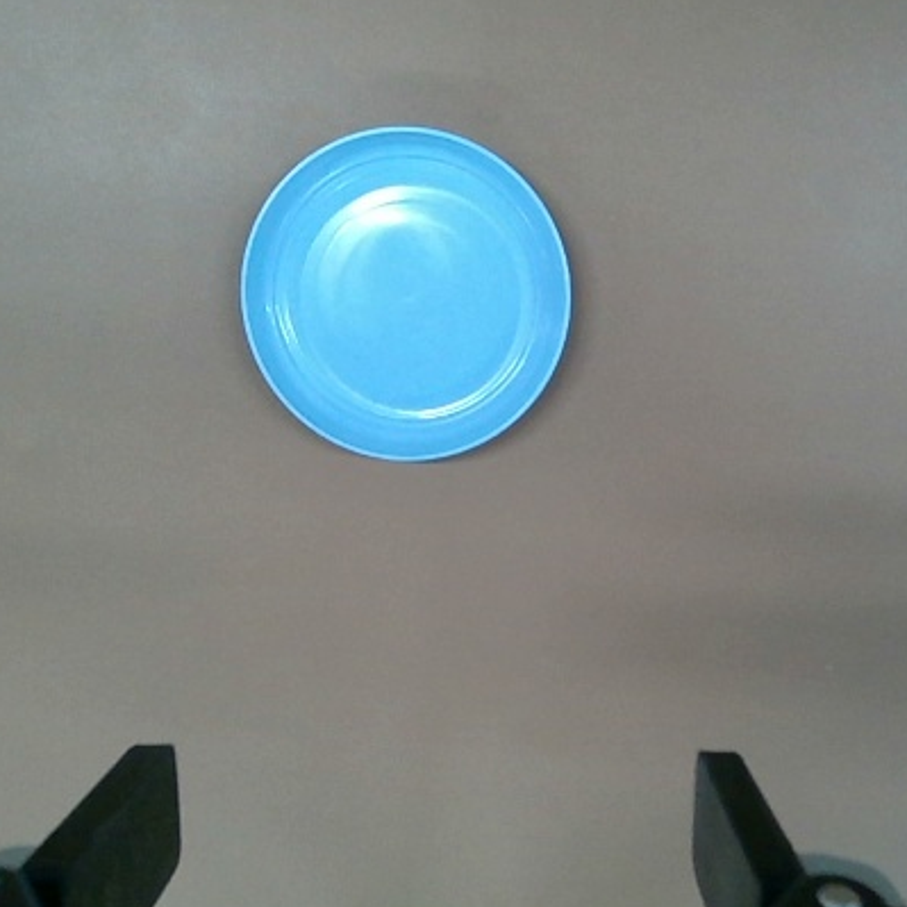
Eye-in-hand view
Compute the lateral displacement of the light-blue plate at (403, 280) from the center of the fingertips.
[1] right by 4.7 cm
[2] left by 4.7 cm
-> 2
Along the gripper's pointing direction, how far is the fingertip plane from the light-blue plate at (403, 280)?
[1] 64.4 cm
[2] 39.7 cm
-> 2
